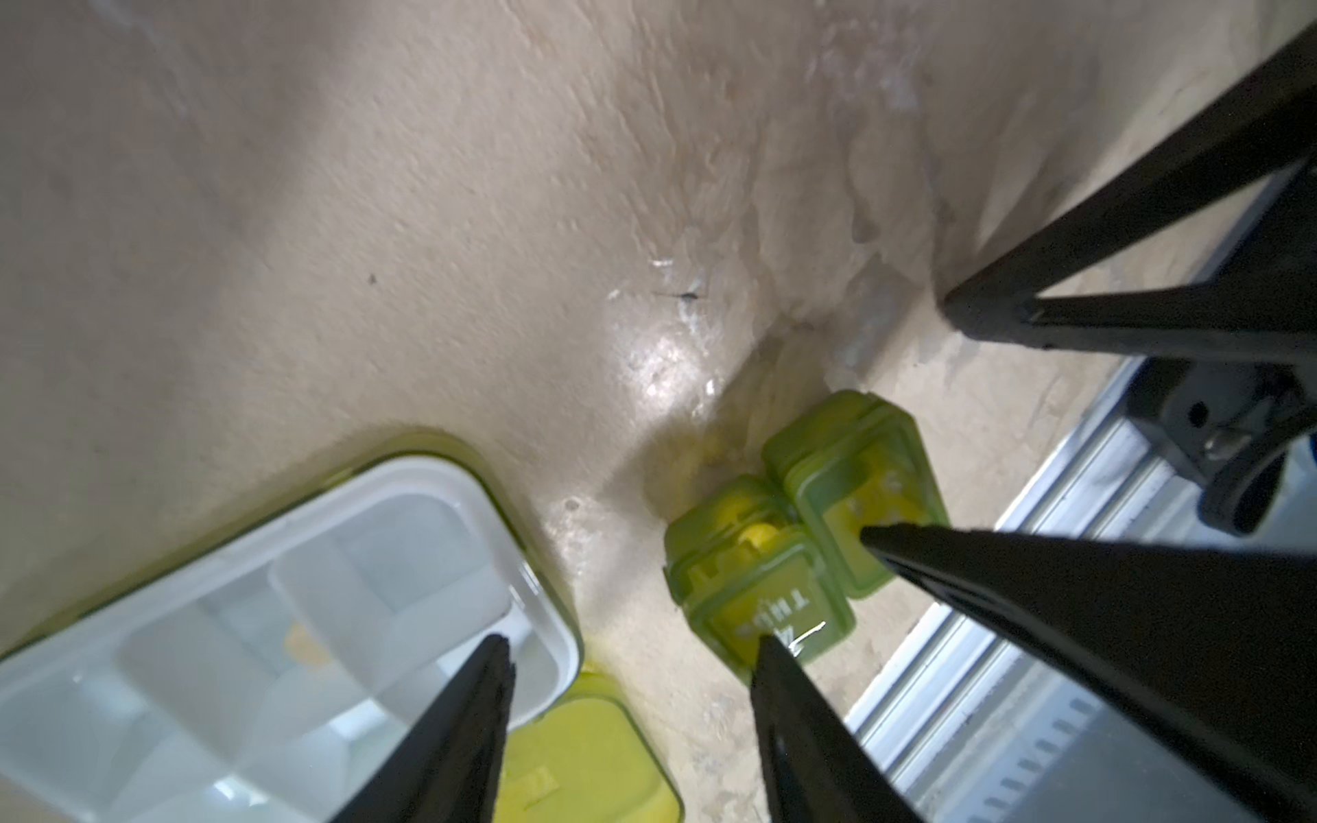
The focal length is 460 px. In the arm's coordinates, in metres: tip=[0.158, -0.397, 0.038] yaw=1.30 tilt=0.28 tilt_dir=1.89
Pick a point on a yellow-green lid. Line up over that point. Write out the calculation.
Yellow-green lid: pixel (583, 773)
Where the gripper would land: (616, 582)
Gap right in the picture ≈ -0.011 m
Gap up in the picture ≈ -0.054 m
Picture right, in the arm's axes = (cos(yaw), sin(yaw)) = (cos(1.30), sin(1.30)) = (0.267, 0.964)
Picture up, in the arm's axes = (-sin(yaw), cos(yaw)) = (-0.964, 0.267)
Move = gap right · picture right + gap up · picture up = -0.011 · (0.267, 0.964) + (-0.054) · (-0.964, 0.267) = (0.049, -0.025) m
Target = tip + move = (0.158, -0.397) + (0.049, -0.025) = (0.207, -0.422) m
Length of the move = √(0.049² + (-0.025)²) = 0.055 m
Lined up before the move (within 0.02 m)? 0.055 ≥ 0.02, so no
